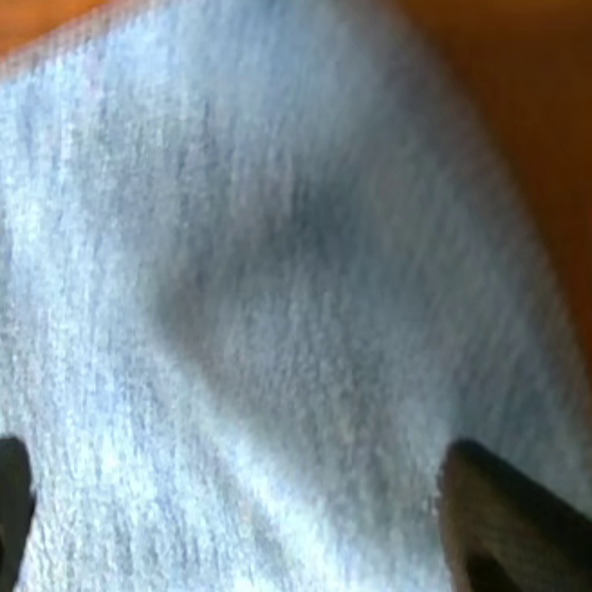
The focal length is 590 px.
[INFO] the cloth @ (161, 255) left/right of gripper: left
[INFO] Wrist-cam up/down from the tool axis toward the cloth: up
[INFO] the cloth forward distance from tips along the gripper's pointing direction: 4 cm
